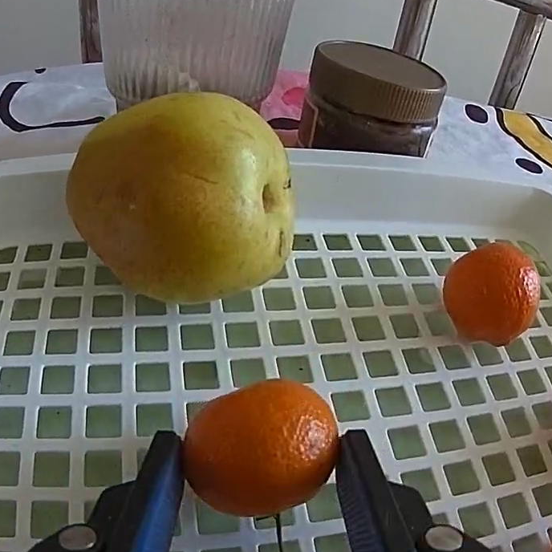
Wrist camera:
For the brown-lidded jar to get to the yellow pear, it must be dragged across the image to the left.
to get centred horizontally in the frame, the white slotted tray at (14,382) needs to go right.
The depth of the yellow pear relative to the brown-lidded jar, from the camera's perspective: closer.
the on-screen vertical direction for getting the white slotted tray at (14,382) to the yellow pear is up
